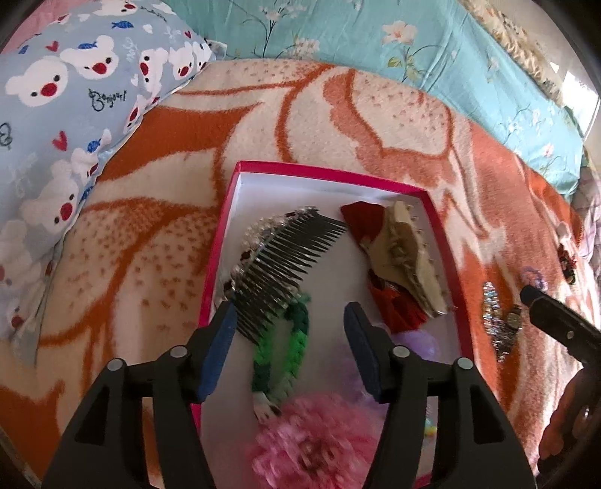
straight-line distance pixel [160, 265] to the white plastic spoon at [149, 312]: No white plastic spoon in this image.
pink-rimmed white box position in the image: [222, 240]
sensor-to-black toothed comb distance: 6.5 inches.
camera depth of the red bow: 7.9 inches.
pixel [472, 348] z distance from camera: 5.3 inches.
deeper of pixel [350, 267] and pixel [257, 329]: Pixel [350, 267].
